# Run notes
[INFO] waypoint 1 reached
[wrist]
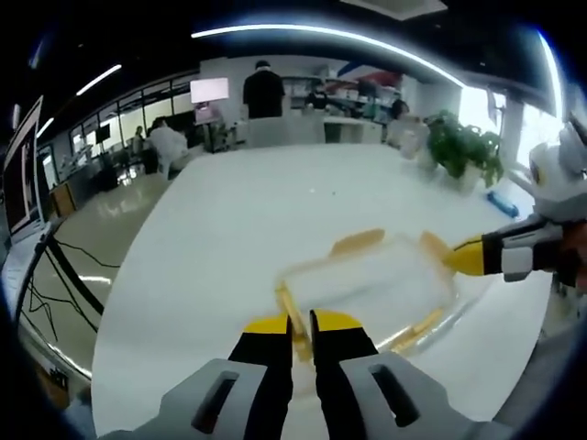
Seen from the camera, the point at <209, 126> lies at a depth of 2.34 m.
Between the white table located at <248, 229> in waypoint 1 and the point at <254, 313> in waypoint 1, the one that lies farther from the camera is the white table located at <248, 229> in waypoint 1.
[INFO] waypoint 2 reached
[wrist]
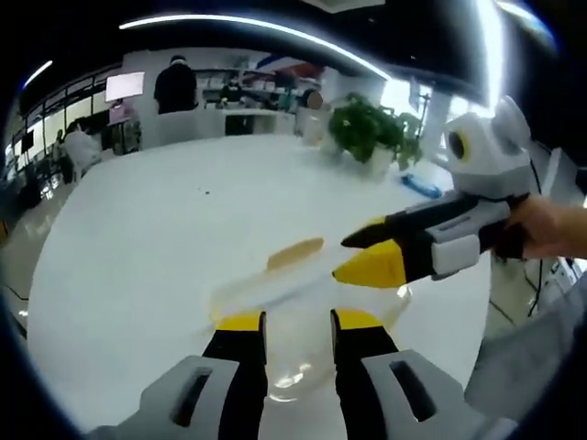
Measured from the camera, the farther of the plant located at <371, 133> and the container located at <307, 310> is the plant.
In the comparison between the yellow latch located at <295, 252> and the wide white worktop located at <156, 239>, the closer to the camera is the yellow latch.
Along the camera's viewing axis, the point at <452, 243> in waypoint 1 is 0.32 m out.
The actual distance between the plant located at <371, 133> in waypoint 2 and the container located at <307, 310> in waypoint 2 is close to 0.58 m.
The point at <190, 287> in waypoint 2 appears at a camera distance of 0.21 m.
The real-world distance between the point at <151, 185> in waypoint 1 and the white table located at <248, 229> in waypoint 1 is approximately 3.49 m.
